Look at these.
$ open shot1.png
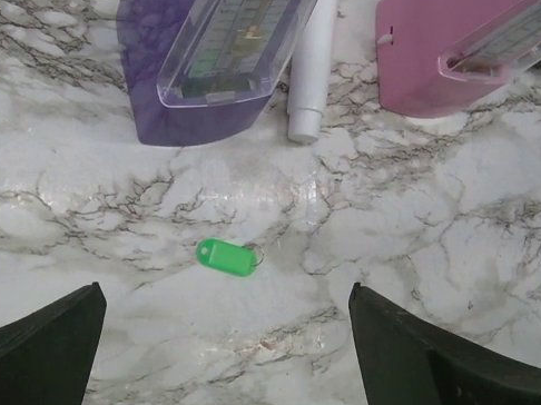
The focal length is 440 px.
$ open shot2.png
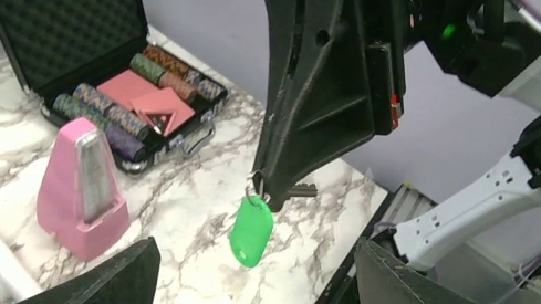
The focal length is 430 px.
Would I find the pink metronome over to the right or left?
Left.
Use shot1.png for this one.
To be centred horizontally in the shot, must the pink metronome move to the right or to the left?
Left.
